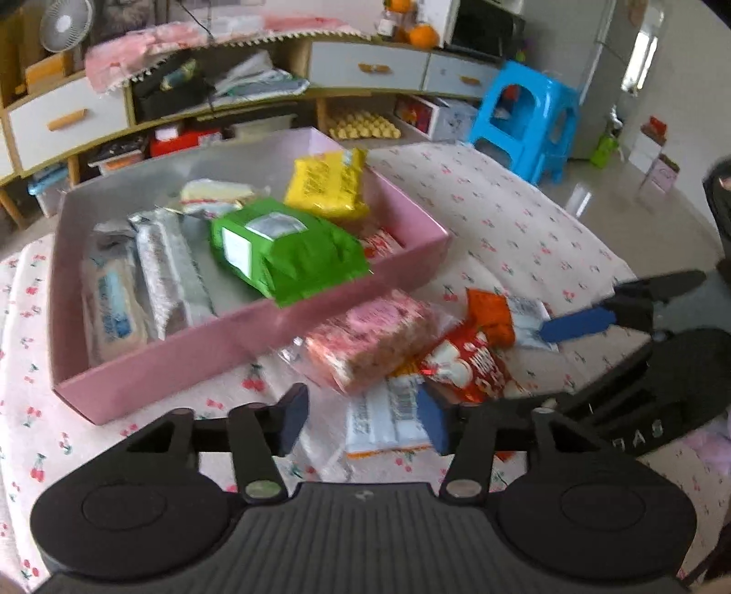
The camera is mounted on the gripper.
Between the spot at (87, 226) and the spot at (337, 105), the one that lies farther from the camera is the spot at (337, 105).
From the look of it, the spot at (133, 298) is 160 mm from the camera.
The distance of the spot at (213, 135) from the spot at (533, 202) is about 893 mm.
Going straight from the spot at (87, 226) to the spot at (91, 396) covers 180 mm.
From the spot at (133, 298) to the spot at (337, 105) it is 1317 mm.
Given the spot at (263, 458) and the spot at (91, 396), the farther one from the lens is the spot at (91, 396).
Between the spot at (213, 135) and the spot at (533, 202), the nearer to the camera turns out to be the spot at (533, 202).
